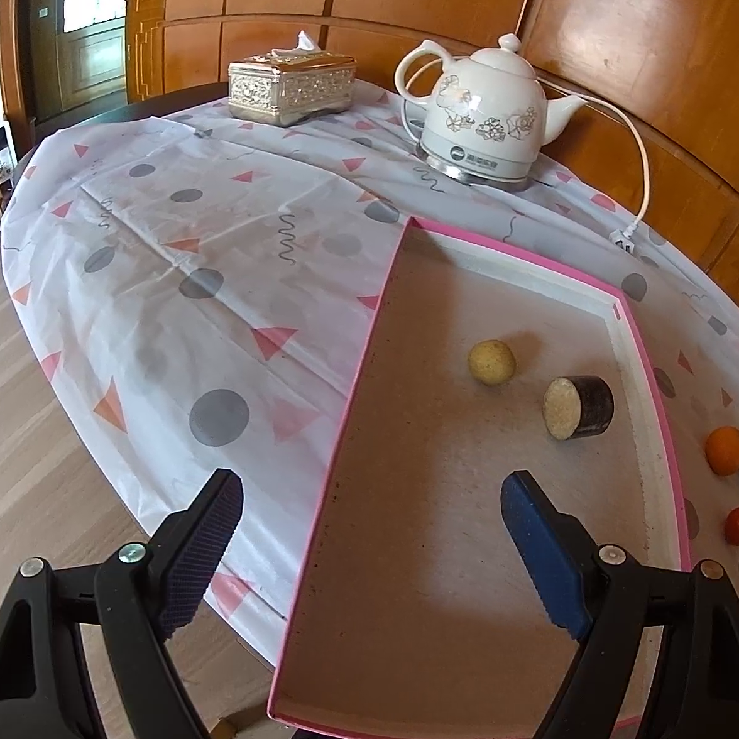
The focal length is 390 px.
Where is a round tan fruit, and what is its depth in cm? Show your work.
Position in the image: (492, 361)
Edges: (479, 342), (504, 384)
Size in pixels = sqrt((504 - 479)**2 + (384 - 342)**2) = 49 px
Physical size ~ 2.7 cm
Distance from the camera = focal length * physical size / size in pixels = 390 * 2.7 / 49 = 21.5 cm
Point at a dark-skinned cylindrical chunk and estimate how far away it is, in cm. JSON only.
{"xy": [582, 408], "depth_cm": 17.5}
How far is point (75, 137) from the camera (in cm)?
33.2
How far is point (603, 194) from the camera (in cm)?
42.1
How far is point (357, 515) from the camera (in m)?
0.16
